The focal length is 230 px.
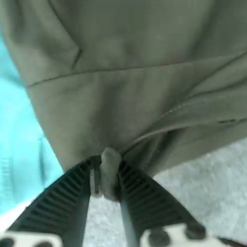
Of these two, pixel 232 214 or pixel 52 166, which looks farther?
pixel 232 214

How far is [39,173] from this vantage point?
0.168 m

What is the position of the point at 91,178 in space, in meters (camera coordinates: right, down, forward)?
(-0.016, 0.028, 0.117)

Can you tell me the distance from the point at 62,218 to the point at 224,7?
5.94 inches

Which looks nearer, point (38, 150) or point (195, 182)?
point (38, 150)

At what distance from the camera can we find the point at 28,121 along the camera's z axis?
0.499 feet

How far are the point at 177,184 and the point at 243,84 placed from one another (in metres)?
0.109

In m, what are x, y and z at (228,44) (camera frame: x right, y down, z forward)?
(0.068, -0.051, 0.154)

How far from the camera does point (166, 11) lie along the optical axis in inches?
5.58

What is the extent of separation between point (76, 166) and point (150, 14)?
99 mm

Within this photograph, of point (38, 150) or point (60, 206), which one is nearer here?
point (60, 206)

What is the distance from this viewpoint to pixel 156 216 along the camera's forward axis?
0.284 ft

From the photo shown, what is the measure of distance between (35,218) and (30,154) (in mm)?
87

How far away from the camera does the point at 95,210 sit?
0.231 m

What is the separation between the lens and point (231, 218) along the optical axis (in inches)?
9.76

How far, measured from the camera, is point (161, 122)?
0.495ft

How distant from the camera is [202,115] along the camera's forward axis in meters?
0.156
